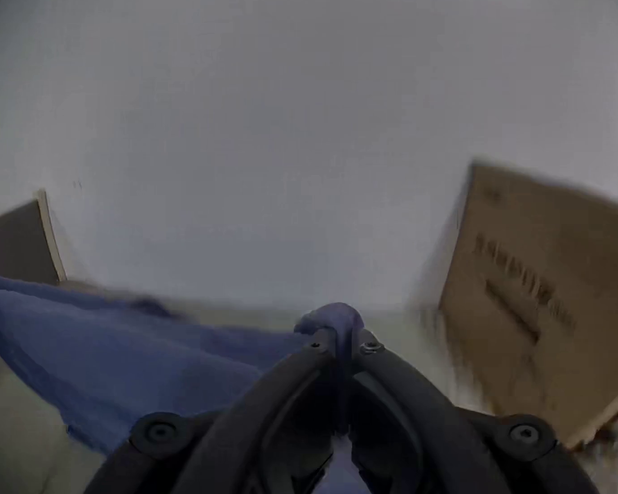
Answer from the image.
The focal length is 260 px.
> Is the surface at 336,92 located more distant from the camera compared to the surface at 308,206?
nope
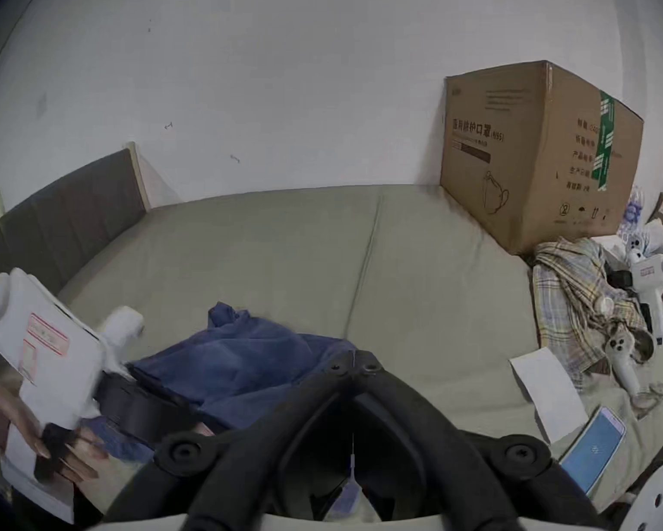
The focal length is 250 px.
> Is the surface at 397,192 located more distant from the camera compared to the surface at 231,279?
yep
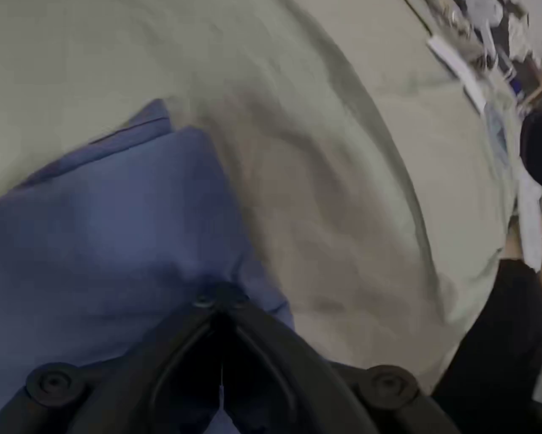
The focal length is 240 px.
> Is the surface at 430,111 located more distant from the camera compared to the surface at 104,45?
yep
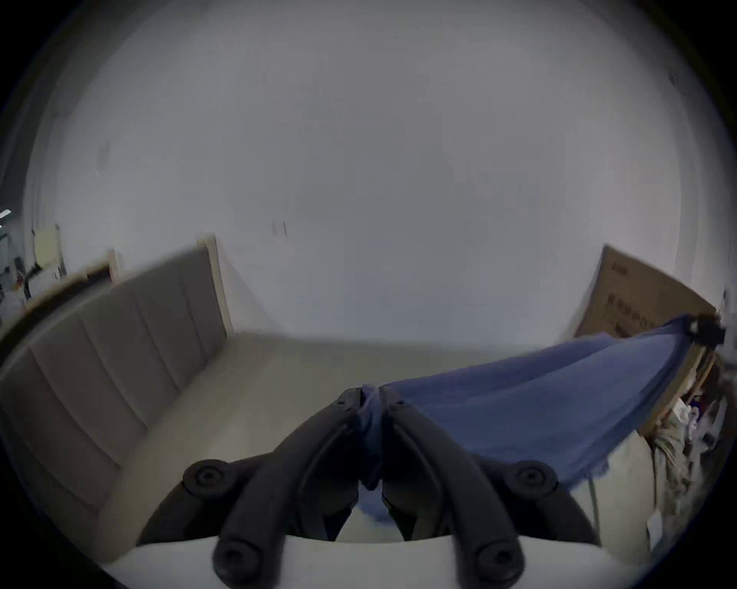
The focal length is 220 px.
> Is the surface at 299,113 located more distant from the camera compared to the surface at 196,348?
nope
